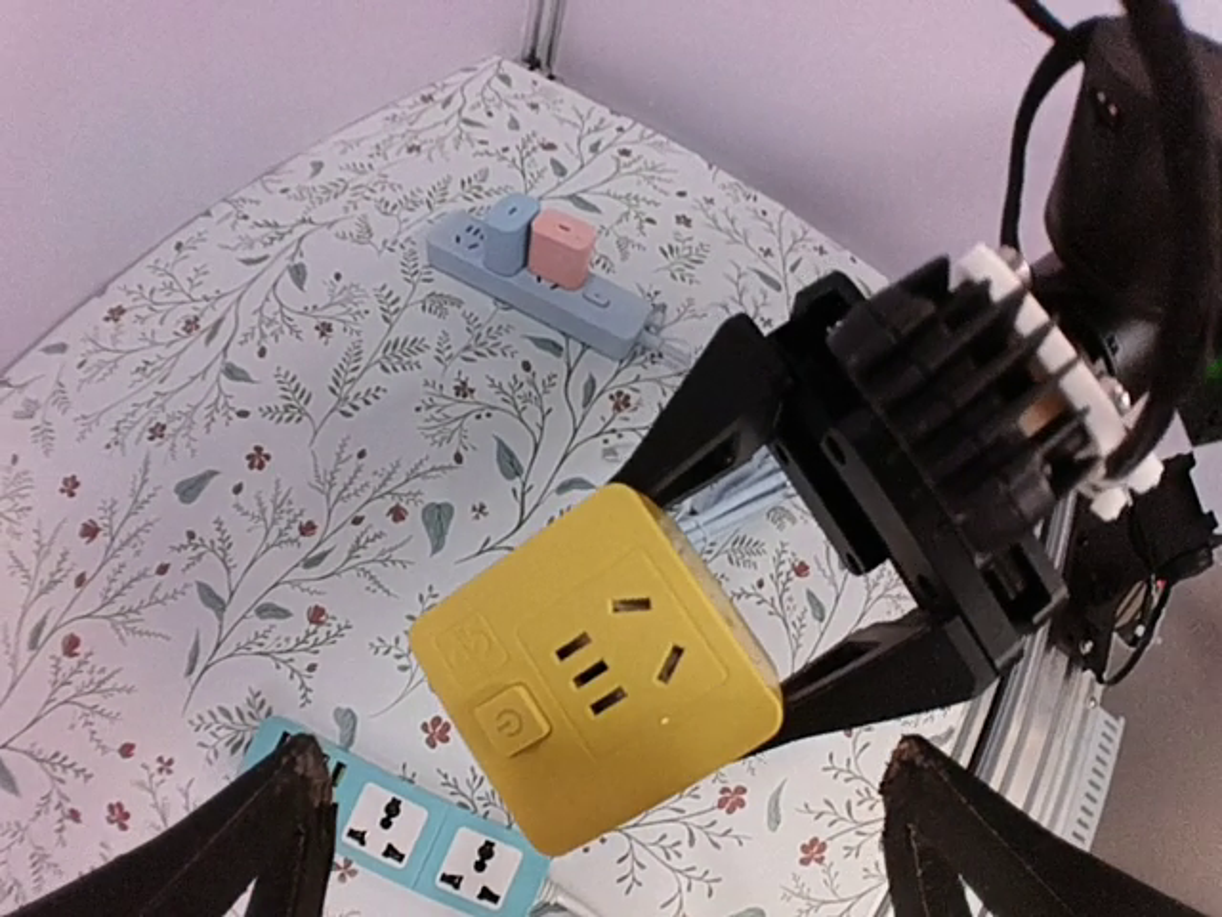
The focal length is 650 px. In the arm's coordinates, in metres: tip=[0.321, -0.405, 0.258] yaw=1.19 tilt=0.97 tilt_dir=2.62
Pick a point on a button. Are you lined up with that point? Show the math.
Button: at (510, 721)
Spot straight below the gripper: (580, 786)
Gap right in the picture ≈ -0.014 m
Gap up in the picture ≈ 0.013 m
Picture right, in the arm's axes = (cos(yaw), sin(yaw)) = (cos(1.19), sin(1.19)) = (0.372, 0.928)
Picture up, in the arm's axes = (-sin(yaw), cos(yaw)) = (-0.928, 0.372)
Move = gap right · picture right + gap up · picture up = -0.014 · (0.372, 0.928) + 0.013 · (-0.928, 0.372) = (-0.017, -0.008) m
Target = tip + move = (0.321, -0.405) + (-0.017, -0.008) = (0.304, -0.413) m
Distance to move = √((-0.017)² + (-0.008)²) = 0.019 m
Lined up (within 0.02 m)? 0.019 < 0.02, so yes
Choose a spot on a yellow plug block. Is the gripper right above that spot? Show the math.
Yellow plug block: at (600, 677)
Spot straight below the gripper: (580, 786)
Gap right in the picture ≈ 0.002 m
Gap up in the picture ≈ 0.021 m
Picture right, in the arm's axes = (cos(yaw), sin(yaw)) = (cos(1.19), sin(1.19)) = (0.372, 0.928)
Picture up, in the arm's axes = (-sin(yaw), cos(yaw)) = (-0.928, 0.372)
Move = gap right · picture right + gap up · picture up = 0.002 · (0.372, 0.928) + 0.021 · (-0.928, 0.372) = (-0.019, 0.010) m
Target = tip + move = (0.321, -0.405) + (-0.019, 0.010) = (0.302, -0.395) m
Distance to move = √((-0.019)² + 0.010²) = 0.021 m
Lined up (within 0.02 m)? 0.021 ≥ 0.02, so no
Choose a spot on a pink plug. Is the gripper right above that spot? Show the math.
Pink plug: at (562, 239)
Spot straight below the gripper: (580, 786)
Gap right in the picture ≈ 0.007 m (measured in the arm's xy plane; from this camera angle, the point appears left of the landing spot)
Gap up in the picture ≈ 0.325 m
Picture right, in the arm's axes = (cos(yaw), sin(yaw)) = (cos(1.19), sin(1.19)) = (0.372, 0.928)
Picture up, in the arm's axes = (-sin(yaw), cos(yaw)) = (-0.928, 0.372)
Move = gap right · picture right + gap up · picture up = 0.007 · (0.372, 0.928) + 0.325 · (-0.928, 0.372) = (-0.299, 0.127) m
Target = tip + move = (0.321, -0.405) + (-0.299, 0.127) = (0.022, -0.278) m
Distance to move = √((-0.299)² + 0.127²) = 0.325 m
Lined up (within 0.02 m)? 0.325 ≥ 0.02, so no
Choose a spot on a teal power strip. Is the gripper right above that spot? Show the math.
Teal power strip: at (468, 864)
Spot straight below the gripper: (580, 786)
Gap right in the picture ≈ -0.022 m
Gap up in the picture ≈ -0.040 m
Picture right, in the arm's axes = (cos(yaw), sin(yaw)) = (cos(1.19), sin(1.19)) = (0.372, 0.928)
Picture up, in the arm's axes = (-sin(yaw), cos(yaw)) = (-0.928, 0.372)
Move = gap right · picture right + gap up · picture up = -0.022 · (0.372, 0.928) + (-0.040) · (-0.928, 0.372) = (0.029, -0.035) m
Target = tip + move = (0.321, -0.405) + (0.029, -0.035) = (0.350, -0.440) m
Distance to move = √(0.029² + (-0.035)²) = 0.045 m
Lined up (within 0.02 m)? 0.045 ≥ 0.02, so no
